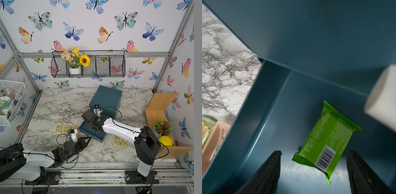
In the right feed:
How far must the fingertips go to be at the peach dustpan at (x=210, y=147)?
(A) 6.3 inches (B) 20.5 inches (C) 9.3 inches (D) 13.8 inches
C
